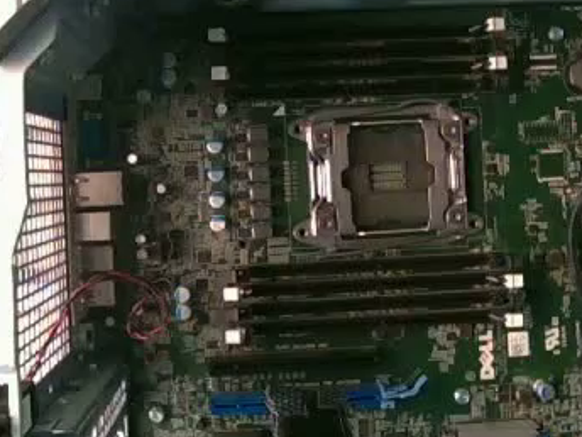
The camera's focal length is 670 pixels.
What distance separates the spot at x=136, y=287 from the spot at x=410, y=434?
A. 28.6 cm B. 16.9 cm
B
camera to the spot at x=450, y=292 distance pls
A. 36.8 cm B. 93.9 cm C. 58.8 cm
A
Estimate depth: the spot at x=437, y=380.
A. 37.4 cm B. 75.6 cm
A
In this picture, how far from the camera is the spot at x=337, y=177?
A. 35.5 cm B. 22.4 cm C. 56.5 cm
A
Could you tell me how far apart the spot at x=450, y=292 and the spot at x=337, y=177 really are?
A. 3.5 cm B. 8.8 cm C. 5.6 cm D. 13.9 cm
B
